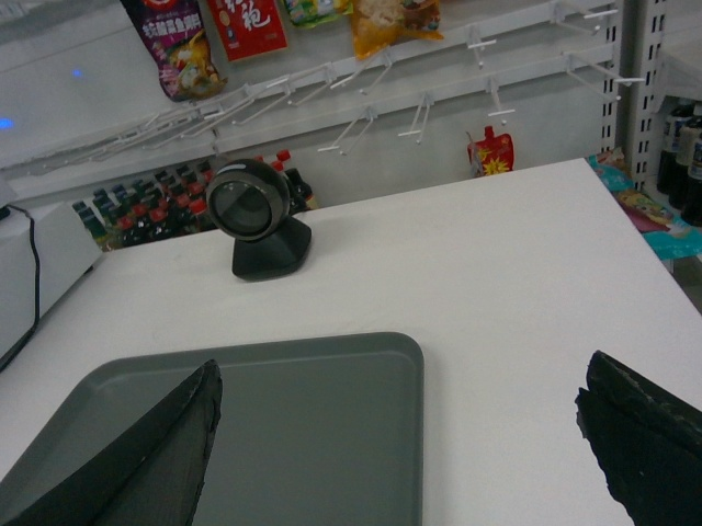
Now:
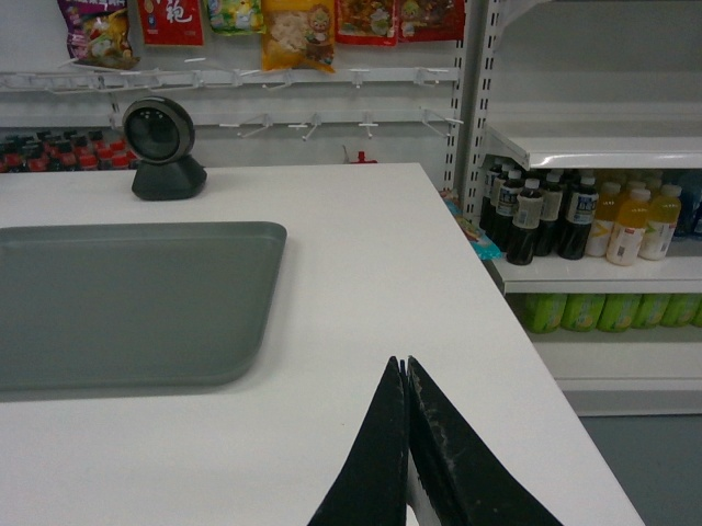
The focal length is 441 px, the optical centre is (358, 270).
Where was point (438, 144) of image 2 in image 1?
[590, 94]
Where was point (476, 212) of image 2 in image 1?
[651, 170]
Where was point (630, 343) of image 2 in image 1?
out of view
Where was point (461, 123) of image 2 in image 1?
[622, 57]
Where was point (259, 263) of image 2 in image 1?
[392, 411]
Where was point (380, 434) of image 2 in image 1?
on the gripper
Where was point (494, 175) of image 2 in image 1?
[679, 122]
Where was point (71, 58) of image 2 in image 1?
[167, 96]
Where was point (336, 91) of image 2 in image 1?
[447, 59]
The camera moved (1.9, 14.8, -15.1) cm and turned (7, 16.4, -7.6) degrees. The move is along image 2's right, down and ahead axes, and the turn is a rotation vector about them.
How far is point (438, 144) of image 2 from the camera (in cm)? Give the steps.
Same point in image 1: (590, 94)
Lens distortion: small
With the camera's turn undone = (590, 94) rotated by (-7, -16.4, 7.6) degrees = (456, 188)
Disparity in y = 188 - 144 = 44 px
Pixels from centre = 188 - 270 = -82 px
Depth = (focal length * move down - pixels from centre * move ahead) / disparity = (441 * 14.8 - (-82) * (-15.1)) / 44 = (6526.8 - 1238.2) / 44 = 5288.6 / 44 = 120.2 cm
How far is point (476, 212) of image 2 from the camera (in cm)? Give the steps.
Same point in image 1: (651, 170)
Lens distortion: small
With the camera's turn undone = (651, 170) rotated by (-7, -16.4, 7.6) degrees = (497, 261)
Disparity in y = 261 - 212 = 49 px
Pixels from centre = 261 - 270 = -9 px
Depth = (focal length * move down - pixels from centre * move ahead) / disparity = (441 * 14.8 - (-9) * (-15.1)) / 49 = (6526.8 - 135.9) / 49 = 6390.9 / 49 = 130.4 cm
